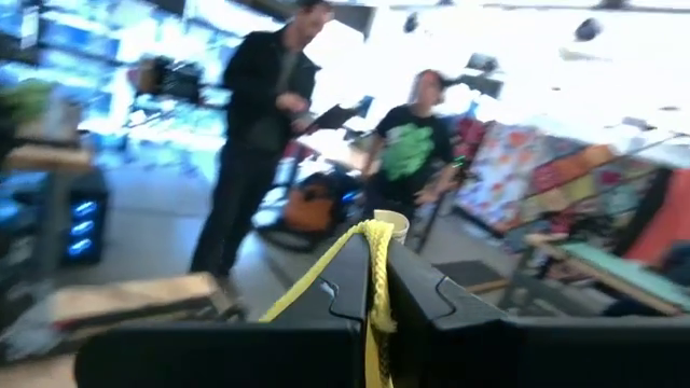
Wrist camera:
Q1. What's the distance to pixel x=246, y=277 from the camera position? Reply in plain English.
A1. The camera is separated from pixel x=246, y=277 by 2.46 meters.

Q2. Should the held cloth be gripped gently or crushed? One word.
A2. Gently

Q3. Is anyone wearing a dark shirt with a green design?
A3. Yes, one person's dark shirt has a green design on the front.

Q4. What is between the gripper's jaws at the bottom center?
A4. It is a piece of yellow fabric.

